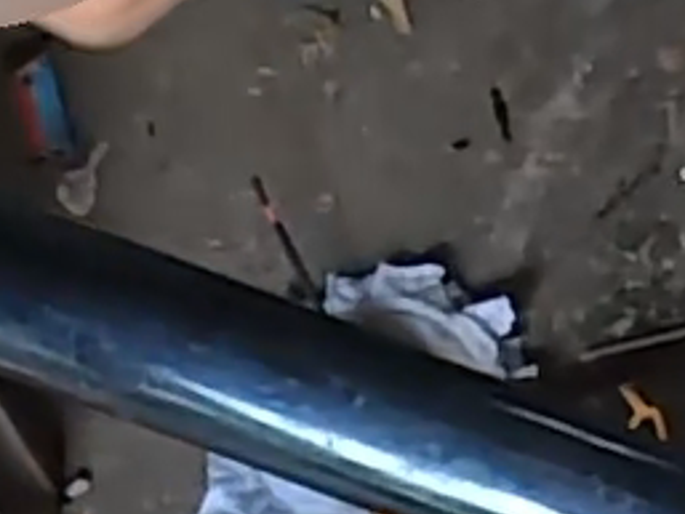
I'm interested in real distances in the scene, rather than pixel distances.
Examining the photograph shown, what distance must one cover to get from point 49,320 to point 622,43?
0.754 meters

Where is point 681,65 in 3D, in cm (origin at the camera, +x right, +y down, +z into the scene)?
(23.2, -13.1, 103.6)

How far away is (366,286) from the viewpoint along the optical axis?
93.4 centimetres

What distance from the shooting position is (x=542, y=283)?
92.7 centimetres

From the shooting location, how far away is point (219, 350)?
33.8cm

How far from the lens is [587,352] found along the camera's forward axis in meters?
0.907

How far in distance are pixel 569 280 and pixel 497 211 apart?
7.5 cm

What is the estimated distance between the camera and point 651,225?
951mm

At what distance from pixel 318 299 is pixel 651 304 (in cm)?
20.7

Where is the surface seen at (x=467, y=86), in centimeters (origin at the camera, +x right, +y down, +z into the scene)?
(8.4, -11.3, 101.1)

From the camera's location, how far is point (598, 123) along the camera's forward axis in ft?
3.304

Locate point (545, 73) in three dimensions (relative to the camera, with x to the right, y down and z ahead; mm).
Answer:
(137, -123, 1020)

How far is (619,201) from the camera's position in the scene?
959 mm

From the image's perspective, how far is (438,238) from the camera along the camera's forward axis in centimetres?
95.9

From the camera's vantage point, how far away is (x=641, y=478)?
13.50 inches
